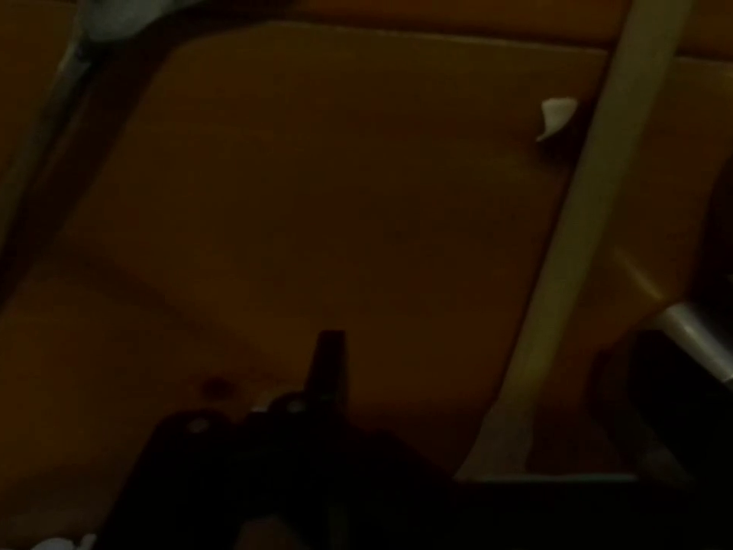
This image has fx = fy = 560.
**How far are the small white scrap located at column 558, row 115 and the pale wooden utensil located at column 582, row 206 from each other? (Unit: mm) No need to be exact.**
27 mm

**Distance of the pale wooden utensil located at column 582, row 206 from the lens? (Unit: mm) No need to be exact.**
It's roughly 152 mm from the lens.

**Tell me the distance between the metal spoon located at column 10, row 198 and the surface at column 289, row 373. (Unit: mm) No need to be exact.**
Straight line: 84 mm.

**Check whether the surface at column 28, row 309 lies at a greater depth than the surface at column 691, row 297.**
no

**How far away does the small white scrap located at column 558, row 115 sit from the point where this was shot? (Unit: mm) No need to be exact.**
About 139 mm from the camera.

**Distance of the surface at column 289, row 373 from camera < 400 mm?**
yes

**Where along the depth axis is the metal spoon located at column 10, row 198, counting from the camera? (Unit: mm) No need to be exact.**
It's about 129 mm away.

